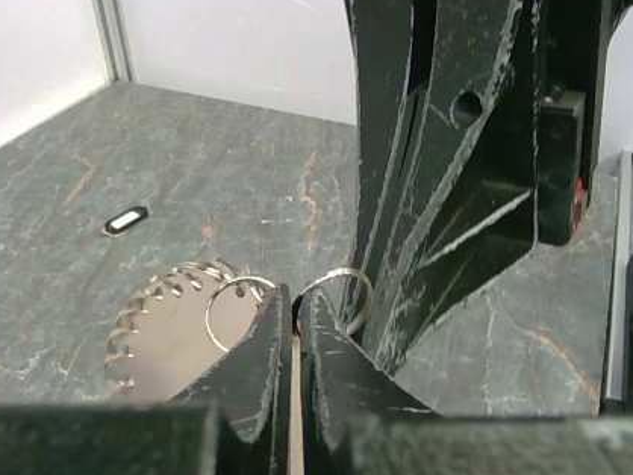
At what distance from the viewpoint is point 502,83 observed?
0.491 feet

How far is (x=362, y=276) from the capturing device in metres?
0.16

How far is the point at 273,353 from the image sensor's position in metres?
0.10

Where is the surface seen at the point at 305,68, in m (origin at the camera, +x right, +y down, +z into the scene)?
(-0.016, -0.229, 0.800)

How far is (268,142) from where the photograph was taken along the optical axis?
2.387 ft

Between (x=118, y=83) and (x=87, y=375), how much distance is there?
1.818ft

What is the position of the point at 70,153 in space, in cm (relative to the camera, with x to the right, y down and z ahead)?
(-29.8, -10.2, 71.0)

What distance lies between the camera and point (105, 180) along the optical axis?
0.66 m

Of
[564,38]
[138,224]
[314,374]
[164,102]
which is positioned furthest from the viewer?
[164,102]

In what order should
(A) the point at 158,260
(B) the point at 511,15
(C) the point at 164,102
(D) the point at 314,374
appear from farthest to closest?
(C) the point at 164,102
(A) the point at 158,260
(B) the point at 511,15
(D) the point at 314,374

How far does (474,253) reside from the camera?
0.19m

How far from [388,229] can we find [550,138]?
2.17 inches

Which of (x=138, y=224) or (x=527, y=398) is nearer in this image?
(x=527, y=398)

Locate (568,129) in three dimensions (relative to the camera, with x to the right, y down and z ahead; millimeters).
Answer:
(70, -30, 166)

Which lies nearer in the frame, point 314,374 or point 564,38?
point 314,374

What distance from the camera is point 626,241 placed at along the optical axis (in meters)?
0.57

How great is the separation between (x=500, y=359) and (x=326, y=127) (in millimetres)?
400

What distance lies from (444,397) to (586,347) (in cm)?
12.8

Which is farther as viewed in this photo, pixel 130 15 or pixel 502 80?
pixel 130 15

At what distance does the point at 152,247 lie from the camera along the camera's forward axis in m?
0.57

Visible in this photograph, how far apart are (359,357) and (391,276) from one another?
0.06m

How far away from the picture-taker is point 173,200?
63.0cm

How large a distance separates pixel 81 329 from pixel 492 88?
0.43 metres
